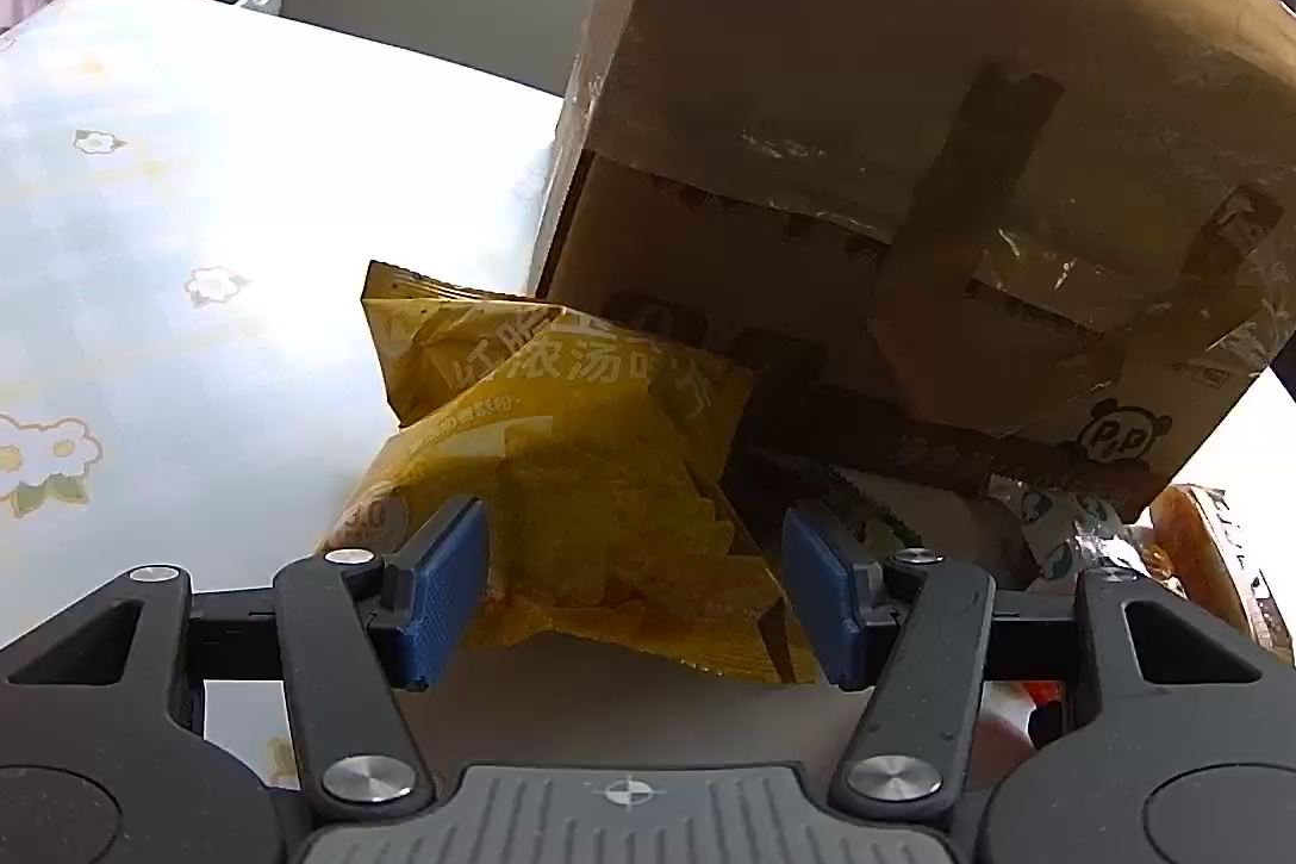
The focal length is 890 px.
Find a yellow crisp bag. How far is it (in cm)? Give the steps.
Pixel: (591, 434)
Opposite edges: (566, 633), (615, 325)
Apparent size = √((615 − 566)² + (633 − 325)²) = 312 px
Actual size ≈ 7.5 cm
Depth = focal length × actual size ÷ apparent size = 890 × 7.5 ÷ 312 = 21.4 cm
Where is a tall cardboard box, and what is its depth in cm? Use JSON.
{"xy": [922, 126], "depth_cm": 24.5}
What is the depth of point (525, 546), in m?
0.195
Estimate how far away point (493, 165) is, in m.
0.432
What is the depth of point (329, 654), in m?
0.077
